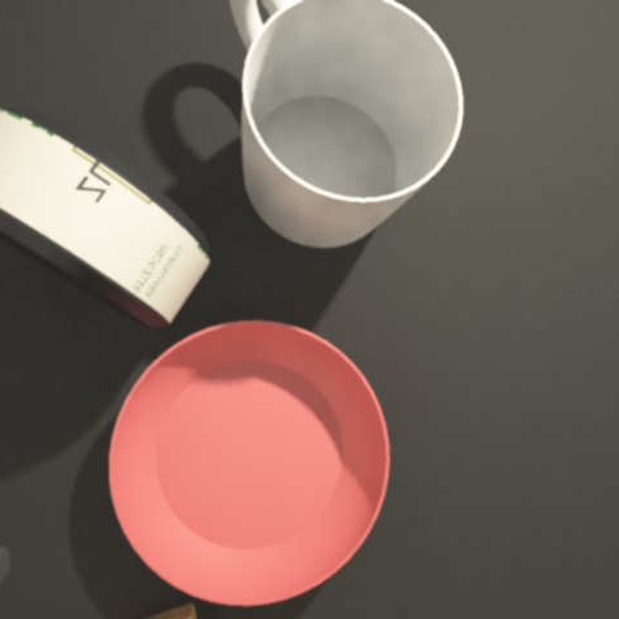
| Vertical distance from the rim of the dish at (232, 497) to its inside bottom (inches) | 0.9 |
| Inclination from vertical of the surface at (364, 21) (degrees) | 1 |
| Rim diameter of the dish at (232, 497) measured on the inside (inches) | 3.9 |
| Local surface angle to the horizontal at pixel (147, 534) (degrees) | 64 |
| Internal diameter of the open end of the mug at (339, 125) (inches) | 2.8 |
